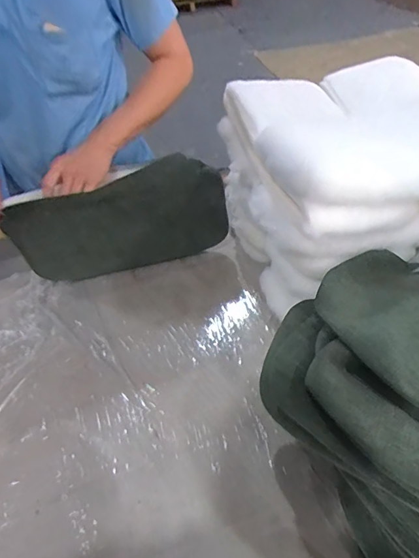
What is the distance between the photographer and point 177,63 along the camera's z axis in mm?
925

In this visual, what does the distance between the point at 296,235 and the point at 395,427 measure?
0.328 m

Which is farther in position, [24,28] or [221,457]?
[24,28]

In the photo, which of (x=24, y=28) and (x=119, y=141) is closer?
(x=24, y=28)

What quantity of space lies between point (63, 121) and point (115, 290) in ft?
1.127

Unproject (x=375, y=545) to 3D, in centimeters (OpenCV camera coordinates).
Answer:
(22.5, 36.2, 48.8)

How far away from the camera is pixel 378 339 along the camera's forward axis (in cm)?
53.3

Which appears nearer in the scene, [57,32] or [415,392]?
[415,392]

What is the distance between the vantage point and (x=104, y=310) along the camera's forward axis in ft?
3.093

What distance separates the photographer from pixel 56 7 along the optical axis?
30.98 inches

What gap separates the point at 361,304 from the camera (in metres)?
0.584

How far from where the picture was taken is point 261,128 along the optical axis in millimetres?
763

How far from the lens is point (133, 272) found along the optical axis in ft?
3.365

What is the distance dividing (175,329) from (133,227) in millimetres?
238

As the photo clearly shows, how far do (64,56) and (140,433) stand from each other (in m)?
0.660

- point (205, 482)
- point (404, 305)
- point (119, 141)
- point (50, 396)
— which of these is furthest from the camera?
point (119, 141)

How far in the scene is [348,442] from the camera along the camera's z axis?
18.33 inches

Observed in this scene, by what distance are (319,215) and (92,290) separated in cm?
59.6

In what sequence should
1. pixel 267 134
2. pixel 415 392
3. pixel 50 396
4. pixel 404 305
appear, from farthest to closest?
pixel 50 396
pixel 267 134
pixel 404 305
pixel 415 392

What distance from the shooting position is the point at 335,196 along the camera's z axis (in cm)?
58.0

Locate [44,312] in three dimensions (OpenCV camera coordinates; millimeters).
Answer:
(-351, 83, 923)

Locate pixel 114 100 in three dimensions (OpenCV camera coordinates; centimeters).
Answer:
(-18.1, -34.0, 91.1)

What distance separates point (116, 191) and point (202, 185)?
18.1cm
